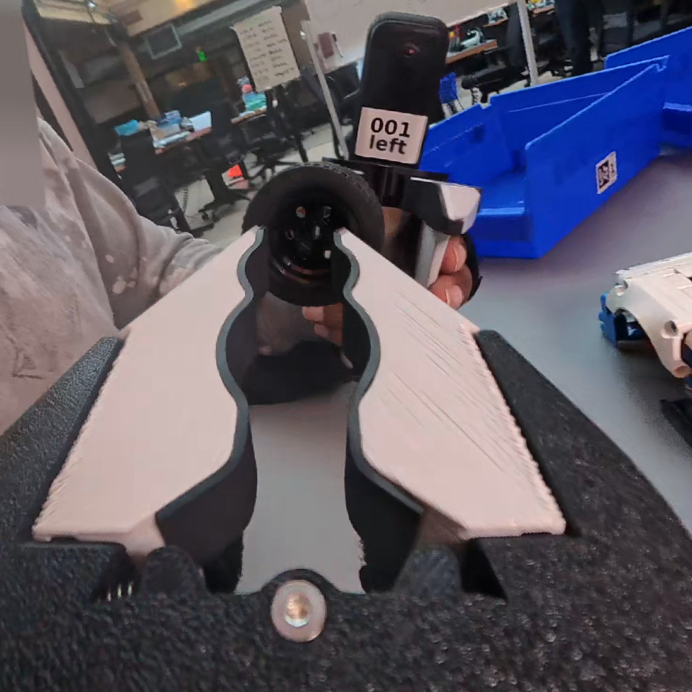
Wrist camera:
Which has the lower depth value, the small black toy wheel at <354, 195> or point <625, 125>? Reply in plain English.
From the camera's viewpoint, the closer of the small black toy wheel at <354, 195> and point <625, 125> is the small black toy wheel at <354, 195>.
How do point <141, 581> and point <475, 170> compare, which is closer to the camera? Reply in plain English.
In the comparison between point <141, 581> and point <475, 170>, the closer to the camera is point <141, 581>.
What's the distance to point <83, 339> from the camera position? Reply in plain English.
Point <83, 339> has a depth from the camera of 11.1 inches.
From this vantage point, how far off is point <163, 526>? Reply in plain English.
From the viewpoint of this photo, point <163, 526> is 2.6 inches away.
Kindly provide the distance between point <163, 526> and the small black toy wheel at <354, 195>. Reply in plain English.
The vector from point <163, 526> to the small black toy wheel at <354, 195> has a length of 4.1 inches.
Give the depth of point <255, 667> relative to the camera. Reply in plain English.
Relative to the camera, point <255, 667> sits at a depth of 2.0 inches.
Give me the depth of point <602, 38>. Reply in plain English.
From the lens, point <602, 38> is about 124.8 inches away.
